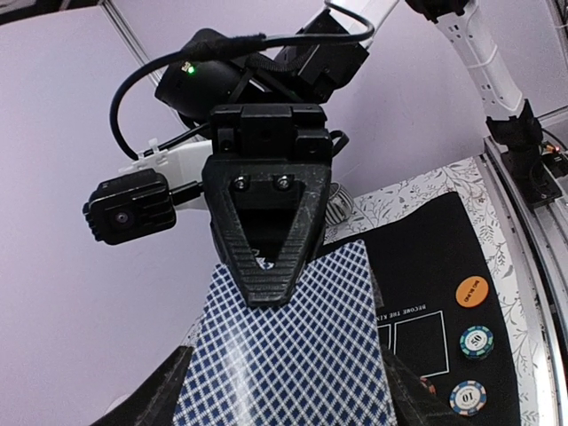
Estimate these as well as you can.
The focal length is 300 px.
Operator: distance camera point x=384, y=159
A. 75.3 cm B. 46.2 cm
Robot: A
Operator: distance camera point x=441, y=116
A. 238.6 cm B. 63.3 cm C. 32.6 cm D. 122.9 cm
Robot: B
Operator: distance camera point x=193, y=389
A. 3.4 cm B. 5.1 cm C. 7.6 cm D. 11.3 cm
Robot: C
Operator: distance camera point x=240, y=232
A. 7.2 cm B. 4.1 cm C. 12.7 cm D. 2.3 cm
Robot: C
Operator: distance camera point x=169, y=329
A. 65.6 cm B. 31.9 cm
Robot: A
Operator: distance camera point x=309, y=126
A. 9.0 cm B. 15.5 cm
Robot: B
